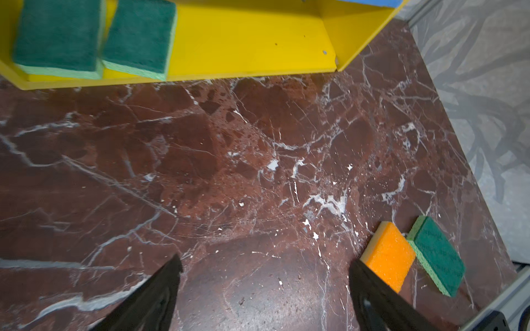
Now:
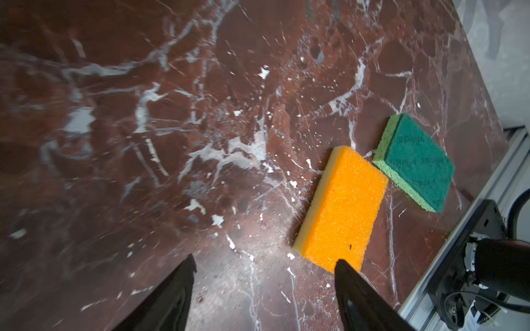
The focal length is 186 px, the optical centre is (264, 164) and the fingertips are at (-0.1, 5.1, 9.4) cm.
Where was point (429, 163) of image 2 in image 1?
[445, 256]
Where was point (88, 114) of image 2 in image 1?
[276, 163]
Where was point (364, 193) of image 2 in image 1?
[399, 255]
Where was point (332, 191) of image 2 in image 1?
[380, 245]
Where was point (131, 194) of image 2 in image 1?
[283, 205]
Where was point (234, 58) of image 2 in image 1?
[337, 156]
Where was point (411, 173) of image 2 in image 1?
[432, 257]
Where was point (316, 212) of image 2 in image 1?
[370, 254]
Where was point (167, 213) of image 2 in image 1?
[294, 221]
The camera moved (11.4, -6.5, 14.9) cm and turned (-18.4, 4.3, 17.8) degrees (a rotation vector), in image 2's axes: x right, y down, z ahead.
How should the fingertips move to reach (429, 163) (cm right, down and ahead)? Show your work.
Same point in image 1: (445, 256)
Lens distortion: small, but non-square pixels can throw off triangulation
Depth by eye ≈ 23.9 cm
Right of the camera = (x − centre x) × depth ÷ focal length = (429 − 264) × 23.9 ÷ 186 = 21.2 cm
Down from the camera = (y − centre y) × depth ÷ focal length = (163 − 164) × 23.9 ÷ 186 = -0.1 cm
From the fingertips = (right, down, depth) − fingertips = (21.2, -0.1, 23.9) − (-0.1, 5.1, 9.4) = (21.3, -5.2, 14.5) cm
Is that point where the fingertips would close? no
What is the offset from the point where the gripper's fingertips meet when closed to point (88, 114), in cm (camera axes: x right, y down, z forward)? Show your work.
Same point in image 1: (276, 163)
Lens distortion: small
Without the rotation = (276, 163) rotated by (18.4, -4.3, -17.8) degrees = (252, 100)
Disparity in x = 252 − 88 = 164 px
Pixels from centre = 252 − 264 = -12 px
Depth = (focal length × move right − pixels from centre × move ahead) ÷ disparity = (186 × 11.4 − (-12) × 14.9) ÷ 164 = (2120.4 − (-178.8)) ÷ 164 = 2299.2 ÷ 164 = 14.0 cm
Right of the camera ≈ -13.2 cm
Down from the camera ≈ -3.5 cm
From the fingertips = (right, down, depth) − fingertips = (-13.2, -3.5, 14.0) − (-0.1, 5.1, 9.4) = (-13.1, -8.6, 4.6) cm
Is that point where the fingertips would close? no
